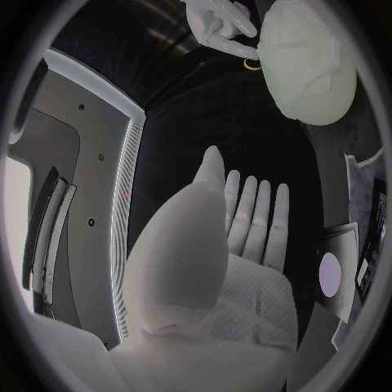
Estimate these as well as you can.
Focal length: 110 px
* **the spot at pixel x=151, y=214 observed depth (mm):** 1021
